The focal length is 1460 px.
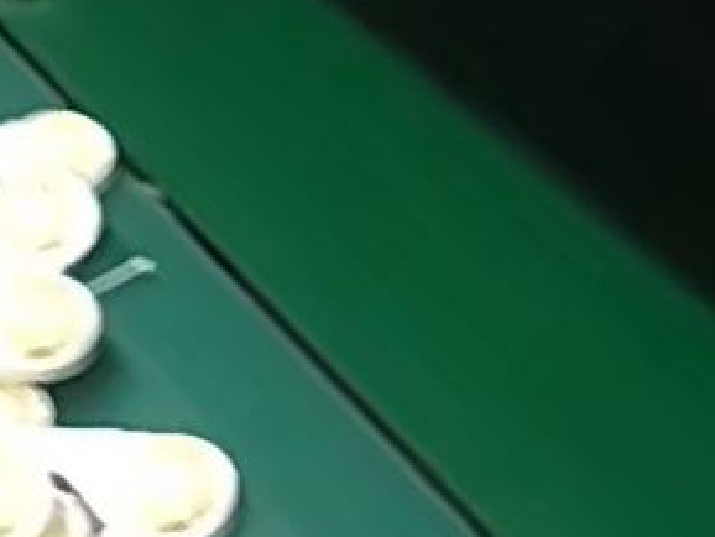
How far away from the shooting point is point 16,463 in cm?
50.0

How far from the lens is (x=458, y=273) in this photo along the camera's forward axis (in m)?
0.811

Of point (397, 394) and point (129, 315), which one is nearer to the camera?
point (129, 315)

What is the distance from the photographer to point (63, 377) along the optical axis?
0.538 meters

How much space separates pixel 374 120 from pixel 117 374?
30.5cm

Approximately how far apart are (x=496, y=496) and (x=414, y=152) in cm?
19.5

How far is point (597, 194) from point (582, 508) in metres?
0.174

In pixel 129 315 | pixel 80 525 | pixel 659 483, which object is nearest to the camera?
pixel 80 525

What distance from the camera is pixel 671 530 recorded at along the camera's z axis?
781 mm

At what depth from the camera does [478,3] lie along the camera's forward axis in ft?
2.642

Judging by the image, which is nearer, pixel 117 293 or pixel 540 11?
pixel 117 293

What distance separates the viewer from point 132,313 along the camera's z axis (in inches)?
22.40

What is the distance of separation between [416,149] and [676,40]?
0.512 feet

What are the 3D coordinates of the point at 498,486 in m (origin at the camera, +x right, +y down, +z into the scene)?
(0.077, 0.119, 0.799)

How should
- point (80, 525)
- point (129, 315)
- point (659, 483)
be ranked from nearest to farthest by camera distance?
point (80, 525) → point (129, 315) → point (659, 483)

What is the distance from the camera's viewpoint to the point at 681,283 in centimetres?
81.0

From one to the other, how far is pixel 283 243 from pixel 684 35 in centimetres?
25.0

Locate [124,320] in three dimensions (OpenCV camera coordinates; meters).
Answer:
(-0.090, 0.020, 0.566)

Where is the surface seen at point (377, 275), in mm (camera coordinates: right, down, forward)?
(11, 4, 811)

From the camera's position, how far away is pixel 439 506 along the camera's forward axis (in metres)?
0.504

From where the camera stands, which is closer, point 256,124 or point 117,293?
point 117,293

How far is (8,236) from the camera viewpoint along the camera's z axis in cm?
58.4

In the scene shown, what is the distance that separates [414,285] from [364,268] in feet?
0.096
